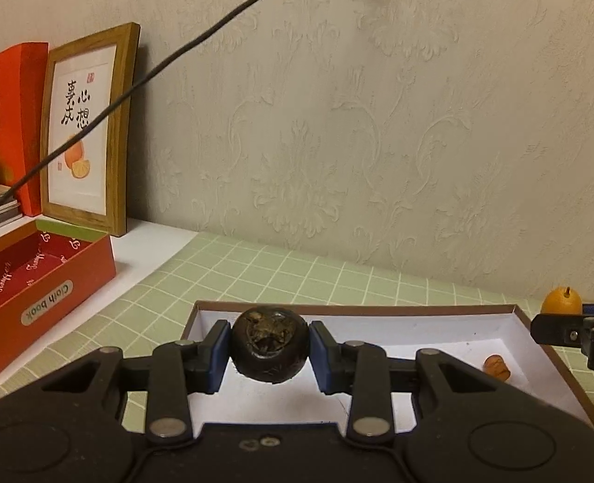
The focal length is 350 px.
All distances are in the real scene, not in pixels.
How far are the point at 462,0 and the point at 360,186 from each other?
0.292 metres

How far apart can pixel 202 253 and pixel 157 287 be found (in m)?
0.094

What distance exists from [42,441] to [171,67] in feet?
1.780

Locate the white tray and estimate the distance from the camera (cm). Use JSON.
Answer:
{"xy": [442, 331], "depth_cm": 31.7}

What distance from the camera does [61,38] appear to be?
49.6 centimetres

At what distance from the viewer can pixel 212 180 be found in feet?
1.702

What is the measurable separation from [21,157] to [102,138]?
24.0 centimetres

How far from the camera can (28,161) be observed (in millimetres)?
524

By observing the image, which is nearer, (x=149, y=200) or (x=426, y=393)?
(x=426, y=393)

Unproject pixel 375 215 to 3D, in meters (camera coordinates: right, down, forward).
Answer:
(0.108, -0.035, 0.463)

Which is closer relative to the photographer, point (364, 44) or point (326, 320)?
point (326, 320)

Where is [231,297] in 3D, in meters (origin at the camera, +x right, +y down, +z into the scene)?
(-0.072, 0.062, 0.377)

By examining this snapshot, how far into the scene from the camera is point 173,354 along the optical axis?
0.307 feet

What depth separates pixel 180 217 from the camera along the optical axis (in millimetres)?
563

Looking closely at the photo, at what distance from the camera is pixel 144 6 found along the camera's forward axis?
432 mm

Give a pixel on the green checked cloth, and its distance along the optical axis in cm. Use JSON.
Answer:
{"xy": [279, 271], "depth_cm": 43.1}

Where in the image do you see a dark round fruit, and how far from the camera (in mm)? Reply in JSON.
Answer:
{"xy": [269, 345], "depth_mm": 132}

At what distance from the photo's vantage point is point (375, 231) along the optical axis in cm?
47.1

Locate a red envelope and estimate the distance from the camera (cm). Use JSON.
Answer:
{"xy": [13, 118], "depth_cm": 48.4}

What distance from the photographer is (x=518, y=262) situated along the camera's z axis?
1.372ft

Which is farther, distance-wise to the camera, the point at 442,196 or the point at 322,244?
the point at 322,244
